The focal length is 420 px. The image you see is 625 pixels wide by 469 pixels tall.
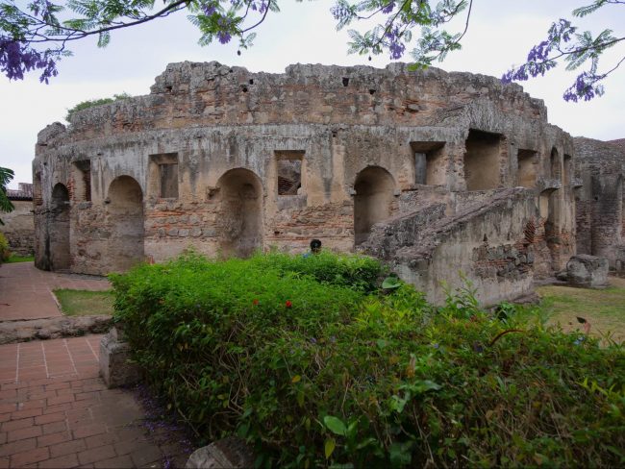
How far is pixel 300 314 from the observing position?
3.23 meters

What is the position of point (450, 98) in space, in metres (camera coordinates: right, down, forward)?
(4.35, -4.29, 13.40)

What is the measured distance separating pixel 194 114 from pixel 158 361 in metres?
10.5

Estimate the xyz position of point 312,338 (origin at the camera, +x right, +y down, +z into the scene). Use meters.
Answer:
(0.00, 0.67, 2.71)

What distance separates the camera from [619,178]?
19828 millimetres

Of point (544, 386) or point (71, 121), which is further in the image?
point (71, 121)

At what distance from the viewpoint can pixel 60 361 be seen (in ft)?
18.3

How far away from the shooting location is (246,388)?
8.56 feet

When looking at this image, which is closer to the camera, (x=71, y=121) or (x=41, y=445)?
(x=41, y=445)

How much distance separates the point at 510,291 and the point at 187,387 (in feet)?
23.2

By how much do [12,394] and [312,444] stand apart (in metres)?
4.04

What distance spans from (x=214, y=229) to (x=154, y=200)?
7.04 ft

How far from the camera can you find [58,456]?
3359 millimetres

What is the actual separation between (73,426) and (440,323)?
336cm

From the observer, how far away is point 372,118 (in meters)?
12.6

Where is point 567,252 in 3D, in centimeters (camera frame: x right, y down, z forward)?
(961, 67, 1600)

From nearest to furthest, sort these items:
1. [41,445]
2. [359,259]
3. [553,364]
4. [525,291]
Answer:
[553,364] → [41,445] → [359,259] → [525,291]

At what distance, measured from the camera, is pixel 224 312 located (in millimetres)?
3246

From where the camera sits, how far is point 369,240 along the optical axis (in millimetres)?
7113

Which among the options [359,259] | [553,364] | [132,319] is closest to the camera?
[553,364]

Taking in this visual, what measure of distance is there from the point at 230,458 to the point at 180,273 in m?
2.39

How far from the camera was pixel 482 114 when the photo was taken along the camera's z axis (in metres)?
12.9

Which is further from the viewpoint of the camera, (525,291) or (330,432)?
(525,291)
